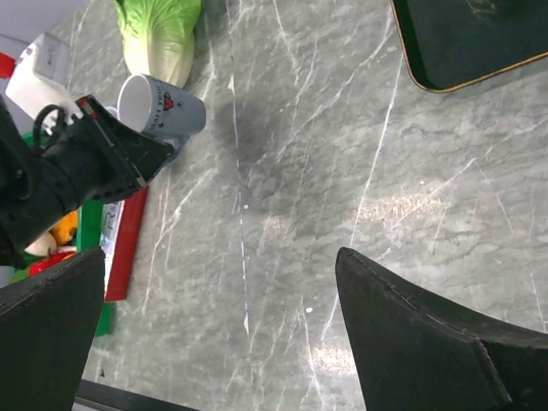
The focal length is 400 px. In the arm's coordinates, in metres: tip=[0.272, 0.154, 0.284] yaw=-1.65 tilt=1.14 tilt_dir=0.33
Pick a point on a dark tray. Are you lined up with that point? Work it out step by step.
Dark tray: pixel (465, 34)
Going straight down, the gripper lands at: (431, 254)
Gap right in the picture ≈ 0.039 m
Gap up in the picture ≈ 0.191 m
Picture right, in the arm's axes = (cos(yaw), sin(yaw)) = (cos(-1.65), sin(-1.65)) = (-0.079, -0.997)
Picture up, in the arm's axes = (-sin(yaw), cos(yaw)) = (0.997, -0.079)
Move = gap right * picture right + gap up * picture up = 0.039 * (-0.079, -0.997) + 0.191 * (0.997, -0.079) = (0.187, -0.054) m
New position = tip + move = (0.272, 0.154) + (0.187, -0.054) = (0.459, 0.100) m
Distance to move = sqrt(0.187^2 + (-0.054)^2) = 0.195 m
Lined up (within 0.02 m)? 0.195 >= 0.02, so no
